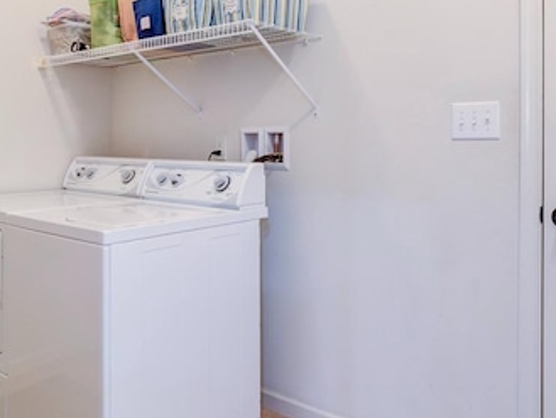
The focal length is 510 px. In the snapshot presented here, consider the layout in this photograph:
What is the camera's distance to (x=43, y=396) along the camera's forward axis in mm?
1742

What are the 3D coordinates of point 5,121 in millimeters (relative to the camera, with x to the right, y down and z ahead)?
(-1227, -417, 2495)

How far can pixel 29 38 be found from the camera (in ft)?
8.28

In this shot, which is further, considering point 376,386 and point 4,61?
point 4,61

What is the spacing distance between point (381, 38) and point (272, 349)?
131cm

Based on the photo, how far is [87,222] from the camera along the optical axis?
63.4 inches

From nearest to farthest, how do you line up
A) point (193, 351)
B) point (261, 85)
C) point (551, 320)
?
1. point (551, 320)
2. point (193, 351)
3. point (261, 85)

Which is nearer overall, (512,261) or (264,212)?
(512,261)

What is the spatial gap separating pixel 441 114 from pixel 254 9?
72cm

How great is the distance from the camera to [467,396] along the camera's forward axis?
159 cm

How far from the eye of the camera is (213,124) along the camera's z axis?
2.31m

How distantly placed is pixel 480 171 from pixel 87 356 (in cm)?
126

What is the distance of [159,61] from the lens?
2.55 meters

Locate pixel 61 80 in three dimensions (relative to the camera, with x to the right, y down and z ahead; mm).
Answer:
(-1065, -655, 2664)

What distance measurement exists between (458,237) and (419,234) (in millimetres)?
137

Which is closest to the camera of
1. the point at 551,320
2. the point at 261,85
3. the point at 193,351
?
the point at 551,320

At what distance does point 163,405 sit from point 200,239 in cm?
50

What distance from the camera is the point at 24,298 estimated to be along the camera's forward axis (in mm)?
1773

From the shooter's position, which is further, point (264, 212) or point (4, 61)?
point (4, 61)

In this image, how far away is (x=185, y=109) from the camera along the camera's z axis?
245cm

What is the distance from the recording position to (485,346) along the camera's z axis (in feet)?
5.04

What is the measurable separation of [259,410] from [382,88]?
1262 mm

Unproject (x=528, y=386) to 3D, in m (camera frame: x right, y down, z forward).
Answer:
(0.74, 0.52, 1.45)
